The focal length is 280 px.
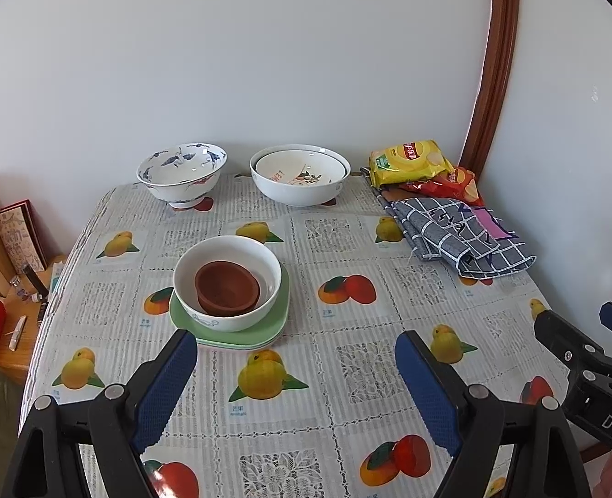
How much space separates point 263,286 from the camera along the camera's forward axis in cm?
33.1

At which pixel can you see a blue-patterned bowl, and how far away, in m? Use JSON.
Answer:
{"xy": [182, 173], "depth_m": 0.556}

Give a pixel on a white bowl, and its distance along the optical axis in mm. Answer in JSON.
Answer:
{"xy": [250, 260], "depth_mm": 348}

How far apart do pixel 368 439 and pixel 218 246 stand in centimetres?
28.8

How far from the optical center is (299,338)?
1.102 ft

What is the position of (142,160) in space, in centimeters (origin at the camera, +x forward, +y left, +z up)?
(55.5, 37.7, 20.8)

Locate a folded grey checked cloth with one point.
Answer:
(461, 237)

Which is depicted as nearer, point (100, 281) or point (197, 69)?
point (100, 281)

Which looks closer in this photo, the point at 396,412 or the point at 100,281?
the point at 396,412

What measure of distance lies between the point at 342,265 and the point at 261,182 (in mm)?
203

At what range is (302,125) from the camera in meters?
0.605

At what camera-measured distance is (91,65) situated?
0.379 m

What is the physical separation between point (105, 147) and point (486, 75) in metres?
0.988

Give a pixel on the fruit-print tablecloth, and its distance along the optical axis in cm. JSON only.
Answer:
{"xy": [347, 375], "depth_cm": 30.3}

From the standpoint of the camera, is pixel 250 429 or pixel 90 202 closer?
pixel 250 429

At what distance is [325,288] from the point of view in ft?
1.306

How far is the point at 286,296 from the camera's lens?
333mm

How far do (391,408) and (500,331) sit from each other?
0.753 ft

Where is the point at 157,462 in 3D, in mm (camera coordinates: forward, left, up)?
(198, 151, -218)

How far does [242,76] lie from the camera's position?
1.656 ft

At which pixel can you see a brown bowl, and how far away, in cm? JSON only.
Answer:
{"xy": [228, 288], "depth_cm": 31.2}

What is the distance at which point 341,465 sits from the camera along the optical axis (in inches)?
8.75
